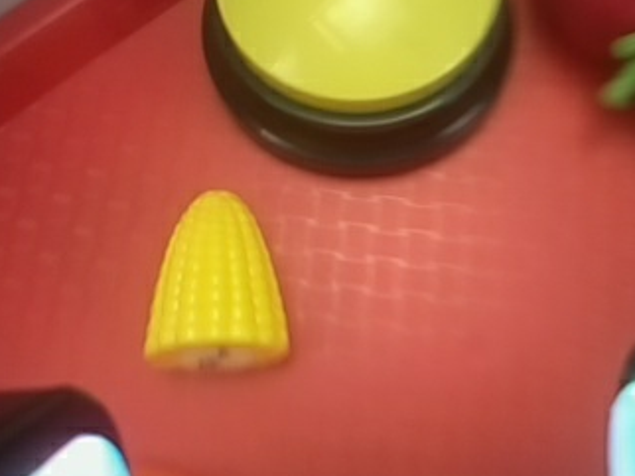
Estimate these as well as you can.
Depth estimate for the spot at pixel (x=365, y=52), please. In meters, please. 0.149 m
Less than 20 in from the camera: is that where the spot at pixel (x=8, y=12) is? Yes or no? Yes
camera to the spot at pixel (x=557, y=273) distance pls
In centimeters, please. 16.9 cm
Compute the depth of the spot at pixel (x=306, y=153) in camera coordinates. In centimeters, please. 17.1 cm
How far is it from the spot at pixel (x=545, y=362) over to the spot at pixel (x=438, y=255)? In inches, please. 1.5 in
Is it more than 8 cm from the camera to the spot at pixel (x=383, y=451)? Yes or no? Yes
